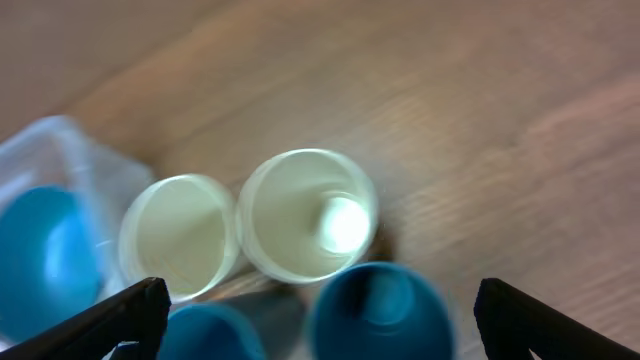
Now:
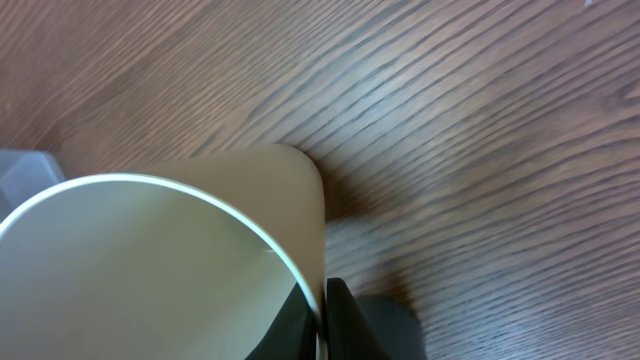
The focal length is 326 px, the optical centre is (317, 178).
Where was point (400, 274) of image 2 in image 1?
[391, 245]
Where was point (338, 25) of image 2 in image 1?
[353, 97]
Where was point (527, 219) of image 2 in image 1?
[465, 206]
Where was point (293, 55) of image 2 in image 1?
[326, 112]
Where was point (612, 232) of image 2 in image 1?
[510, 211]
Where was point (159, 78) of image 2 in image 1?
[235, 122]
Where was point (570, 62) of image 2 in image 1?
[477, 121]
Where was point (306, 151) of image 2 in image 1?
hidden
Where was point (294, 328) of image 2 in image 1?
on the gripper
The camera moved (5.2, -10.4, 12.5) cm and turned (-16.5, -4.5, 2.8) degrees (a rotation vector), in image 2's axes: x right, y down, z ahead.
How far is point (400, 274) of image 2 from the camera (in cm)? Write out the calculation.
Match in image 1: (391, 245)
Lens distortion: small
Corrected for the turn = (391, 245) rotated by (16.5, 4.5, -2.8) degrees = (418, 146)
Shift in y = 146 − 274 = -128 px
Pixels from centre = 146 − 178 = -32 px
Depth = (focal length × move down − pixels from centre × move ahead) ÷ shift = (326 × (-10.4) − (-32) × 12.5) ÷ (-128) = (-3390.4 − (-400)) ÷ (-128) = -2990.4 ÷ (-128) = 23.4 cm
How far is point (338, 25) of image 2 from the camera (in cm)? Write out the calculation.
Match in image 1: (353, 97)
Lens distortion: small
Corrected for the turn = (353, 97) rotated by (16.5, 4.5, -2.8) degrees = (379, -18)
Shift in y = -18 − 25 = -43 px
Pixels from centre = -18 − 178 = -196 px
Depth = (focal length × move down − pixels from centre × move ahead) ÷ shift = (326 × (-10.4) − (-196) × 12.5) ÷ (-43) = (-3390.4 − (-2450)) ÷ (-43) = -940.4 ÷ (-43) = 21.9 cm
